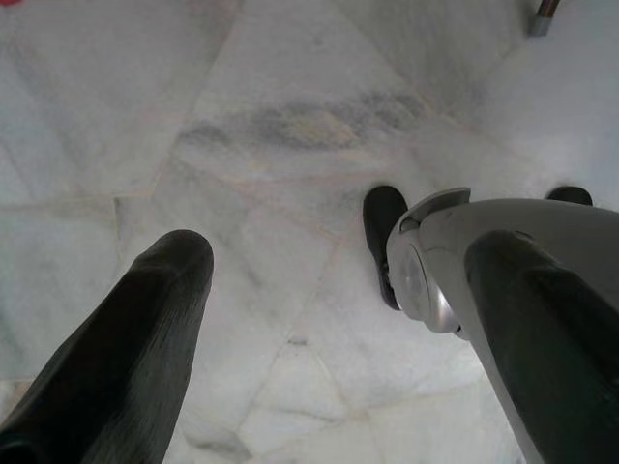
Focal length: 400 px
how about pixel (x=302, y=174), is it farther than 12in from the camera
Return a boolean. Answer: true
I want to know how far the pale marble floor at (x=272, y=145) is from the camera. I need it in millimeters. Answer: 596mm
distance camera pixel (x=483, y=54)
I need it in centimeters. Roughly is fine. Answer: 56cm
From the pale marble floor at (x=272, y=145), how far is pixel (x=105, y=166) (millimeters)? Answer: 271mm
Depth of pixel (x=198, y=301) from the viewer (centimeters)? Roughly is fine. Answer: 9cm
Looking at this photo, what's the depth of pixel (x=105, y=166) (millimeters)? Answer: 620mm
